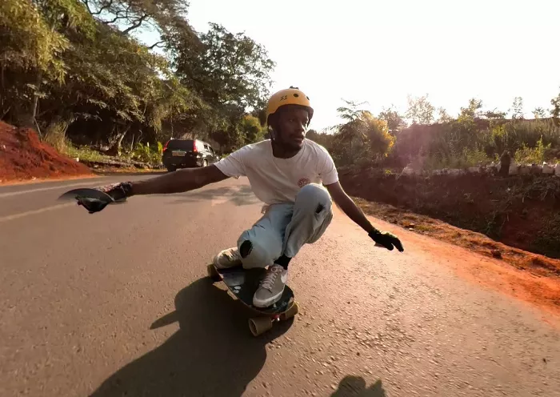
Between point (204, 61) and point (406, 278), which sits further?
point (204, 61)

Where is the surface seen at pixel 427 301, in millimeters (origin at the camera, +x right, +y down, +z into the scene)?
(1086, 757, 2434)

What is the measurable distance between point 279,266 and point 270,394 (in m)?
0.81

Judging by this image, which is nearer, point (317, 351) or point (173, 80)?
point (317, 351)

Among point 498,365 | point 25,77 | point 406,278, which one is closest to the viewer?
point 498,365

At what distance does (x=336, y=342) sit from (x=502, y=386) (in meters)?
0.77

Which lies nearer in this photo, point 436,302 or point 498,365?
point 498,365

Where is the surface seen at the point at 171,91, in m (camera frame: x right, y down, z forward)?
(-6.73, -6.63, 20.53)

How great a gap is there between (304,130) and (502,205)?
5.31 metres

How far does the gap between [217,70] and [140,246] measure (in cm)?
2970

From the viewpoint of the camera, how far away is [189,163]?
16734 mm

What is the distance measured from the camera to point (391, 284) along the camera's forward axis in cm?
274

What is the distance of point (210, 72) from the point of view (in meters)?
30.1

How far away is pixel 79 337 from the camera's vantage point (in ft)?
5.55

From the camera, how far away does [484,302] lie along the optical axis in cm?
250

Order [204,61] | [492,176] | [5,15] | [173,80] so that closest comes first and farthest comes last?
[492,176]
[5,15]
[173,80]
[204,61]

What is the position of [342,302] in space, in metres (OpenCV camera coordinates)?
(0.44, 0.73, 2.32)

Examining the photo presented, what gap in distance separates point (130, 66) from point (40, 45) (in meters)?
6.00

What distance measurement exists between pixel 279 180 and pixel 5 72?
16.2 metres

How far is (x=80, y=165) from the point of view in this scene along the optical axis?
44.0 ft

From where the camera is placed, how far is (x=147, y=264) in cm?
285

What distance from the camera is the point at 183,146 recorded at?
16781 millimetres

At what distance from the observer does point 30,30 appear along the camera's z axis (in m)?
11.0
